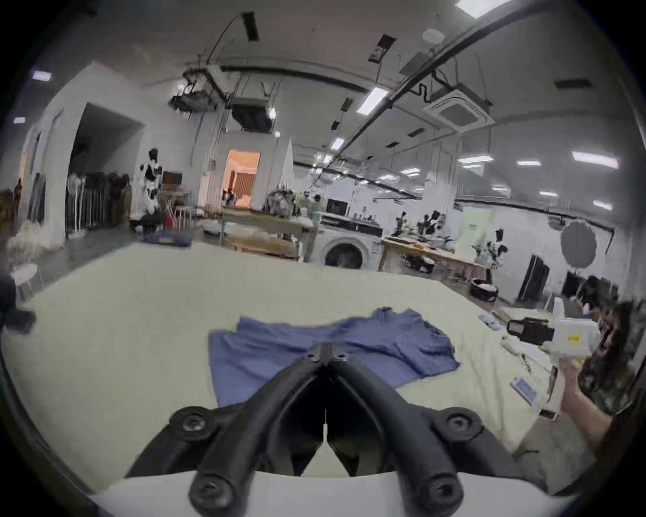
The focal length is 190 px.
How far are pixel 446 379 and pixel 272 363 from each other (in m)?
0.447

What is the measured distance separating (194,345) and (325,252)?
1.384 m

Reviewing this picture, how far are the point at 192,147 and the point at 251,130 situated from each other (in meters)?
2.004

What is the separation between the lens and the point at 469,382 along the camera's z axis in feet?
1.161

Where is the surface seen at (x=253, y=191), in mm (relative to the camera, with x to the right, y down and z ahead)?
(-2297, -2249, 5837)

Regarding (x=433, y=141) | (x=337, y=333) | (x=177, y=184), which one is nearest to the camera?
(x=337, y=333)

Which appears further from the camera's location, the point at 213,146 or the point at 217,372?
the point at 213,146

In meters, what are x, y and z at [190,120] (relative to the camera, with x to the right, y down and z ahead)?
(-4.097, -4.273, 3.946)

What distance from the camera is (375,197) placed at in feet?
27.525

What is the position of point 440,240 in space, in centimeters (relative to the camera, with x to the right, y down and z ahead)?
(292.9, -46.9, 421.0)

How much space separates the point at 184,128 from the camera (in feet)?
12.484

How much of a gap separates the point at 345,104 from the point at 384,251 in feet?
23.456

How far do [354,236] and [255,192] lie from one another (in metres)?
5.311

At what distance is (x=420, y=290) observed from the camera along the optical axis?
41.36 inches

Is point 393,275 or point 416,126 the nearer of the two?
point 393,275

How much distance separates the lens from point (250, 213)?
1556 millimetres

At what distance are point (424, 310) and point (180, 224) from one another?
4797mm

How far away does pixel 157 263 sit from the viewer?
580mm

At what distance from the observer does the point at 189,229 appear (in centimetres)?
358.2

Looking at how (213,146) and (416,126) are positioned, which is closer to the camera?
(213,146)

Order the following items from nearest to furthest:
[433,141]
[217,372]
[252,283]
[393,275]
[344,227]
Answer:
[217,372], [252,283], [393,275], [344,227], [433,141]

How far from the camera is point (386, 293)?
904 millimetres

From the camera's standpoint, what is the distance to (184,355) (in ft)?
0.946
